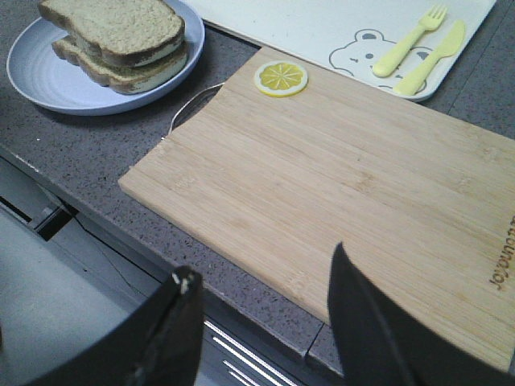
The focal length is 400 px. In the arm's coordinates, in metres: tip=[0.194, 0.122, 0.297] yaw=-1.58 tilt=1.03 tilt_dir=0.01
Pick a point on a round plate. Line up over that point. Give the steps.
Round plate: at (56, 84)
Spot straight below the gripper: below the image
Error right in the image ≈ -0.238 m
Error up in the image ≈ 0.329 m
Image right, in the arm's axes = (cos(yaw), sin(yaw)) = (cos(-1.58), sin(-1.58)) = (-0.009, -1.000)
Image up, in the arm's axes = (-sin(yaw), cos(yaw)) = (1.000, -0.009)
Move = error right * image right + error up * image up = -0.238 * (-0.009, -1.000) + 0.329 * (1.000, -0.009) = (0.331, 0.235) m
Goal = tip + move = (0.194, 0.122) + (0.331, 0.235) = (0.525, 0.357) m
Length of the move = sqrt(0.331^2 + 0.235^2) = 0.406 m
Already lined up (within 0.02 m)? 0.406 >= 0.02, so no
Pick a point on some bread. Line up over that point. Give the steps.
Bread: at (127, 32)
Spot straight below the gripper: below the image
Error right in the image ≈ -0.142 m
Error up in the image ≈ 0.345 m
Image right, in the arm's axes = (cos(yaw), sin(yaw)) = (cos(-1.58), sin(-1.58)) = (-0.009, -1.000)
Image up, in the arm's axes = (-sin(yaw), cos(yaw)) = (1.000, -0.009)
Move = error right * image right + error up * image up = -0.142 * (-0.009, -1.000) + 0.345 * (1.000, -0.009) = (0.346, 0.139) m
Goal = tip + move = (0.194, 0.122) + (0.346, 0.139) = (0.540, 0.261) m
Length of the move = sqrt(0.346^2 + 0.139^2) = 0.373 m
Already lined up (within 0.02 m)? 0.373 >= 0.02, so no
